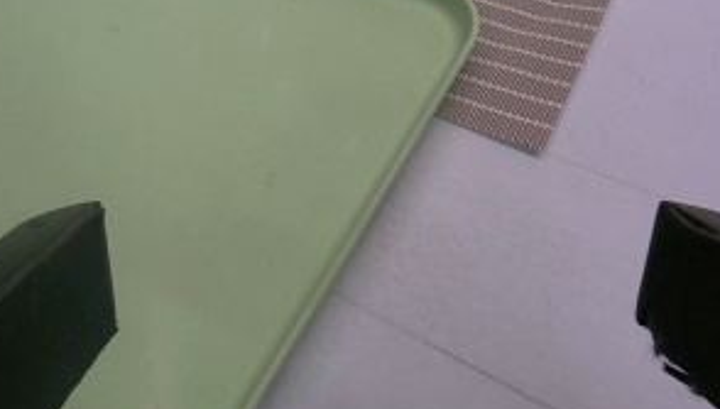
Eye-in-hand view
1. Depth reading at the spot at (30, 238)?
Roughly 7.2 cm from the viewpoint.
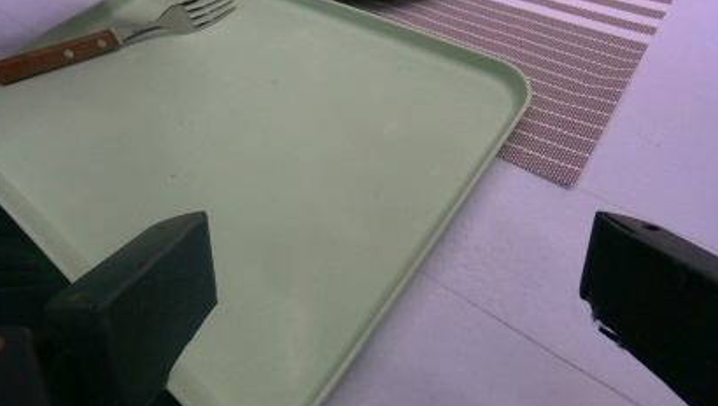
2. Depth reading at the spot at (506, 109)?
Roughly 24.3 cm from the viewpoint.
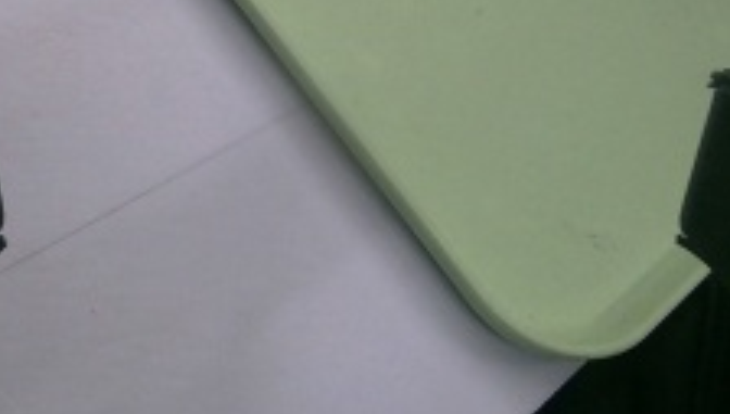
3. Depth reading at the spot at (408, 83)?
Roughly 22.4 cm from the viewpoint.
